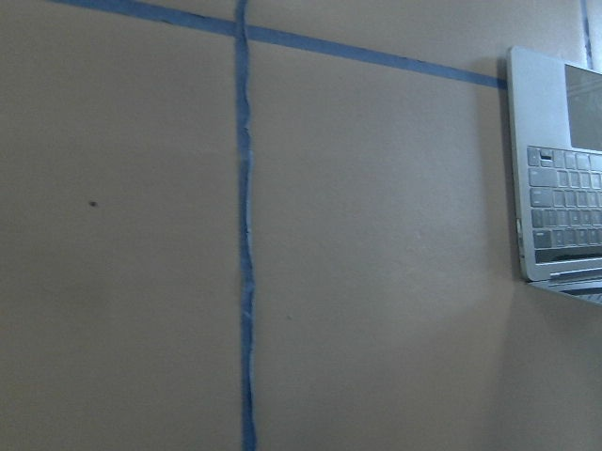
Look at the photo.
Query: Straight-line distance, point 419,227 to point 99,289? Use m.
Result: Roughly 0.225 m.
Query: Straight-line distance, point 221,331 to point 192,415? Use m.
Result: Roughly 0.048 m.
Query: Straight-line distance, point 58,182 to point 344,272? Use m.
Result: Roughly 0.180 m.
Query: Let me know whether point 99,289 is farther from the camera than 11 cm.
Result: Yes
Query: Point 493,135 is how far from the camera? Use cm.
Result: About 38.3 cm.
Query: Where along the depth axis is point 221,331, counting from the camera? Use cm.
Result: About 25.6 cm.
